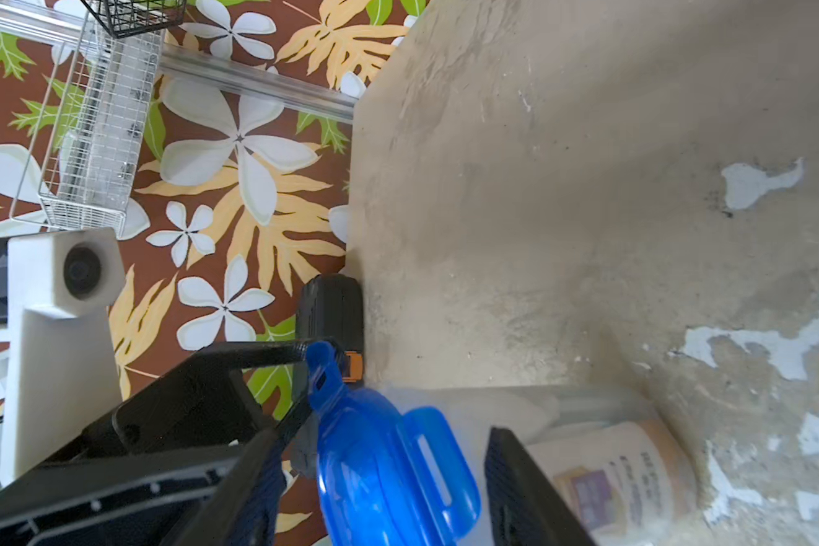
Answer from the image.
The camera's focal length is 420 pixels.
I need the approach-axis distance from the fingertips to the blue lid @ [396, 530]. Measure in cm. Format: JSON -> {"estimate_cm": 2.2}
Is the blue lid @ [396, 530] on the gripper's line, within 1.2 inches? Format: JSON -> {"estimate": false}
